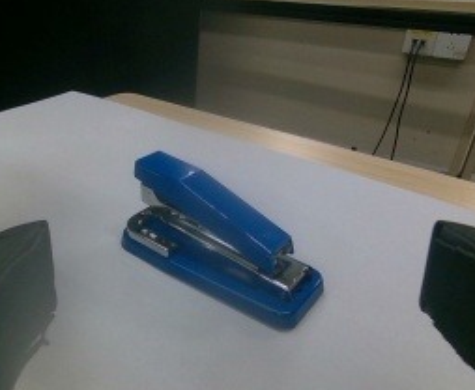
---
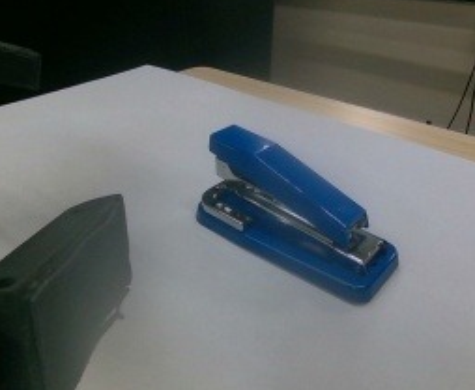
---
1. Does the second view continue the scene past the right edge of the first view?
no
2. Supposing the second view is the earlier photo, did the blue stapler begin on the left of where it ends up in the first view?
no
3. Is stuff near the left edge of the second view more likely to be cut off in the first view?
yes
